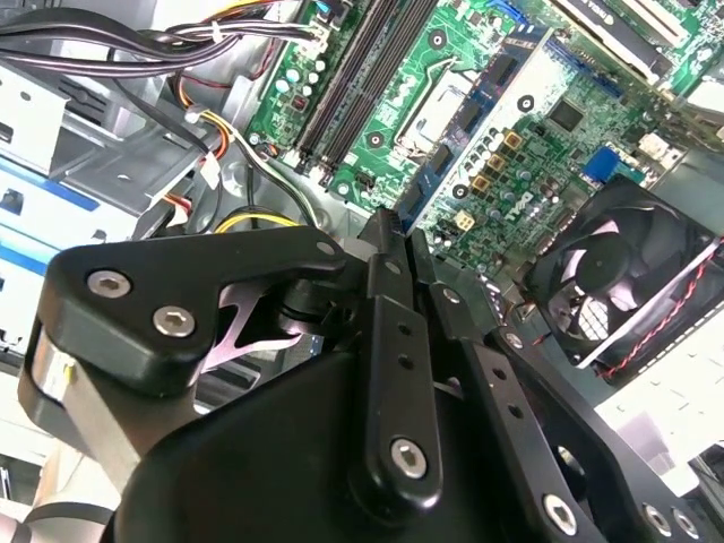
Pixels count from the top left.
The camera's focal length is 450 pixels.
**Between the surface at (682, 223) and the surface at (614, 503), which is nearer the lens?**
the surface at (614, 503)

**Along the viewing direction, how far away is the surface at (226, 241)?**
4 inches

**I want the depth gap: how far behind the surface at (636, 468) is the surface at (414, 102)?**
9 inches

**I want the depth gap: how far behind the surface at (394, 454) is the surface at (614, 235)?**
8 inches

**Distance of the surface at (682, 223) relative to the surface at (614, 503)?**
8 inches

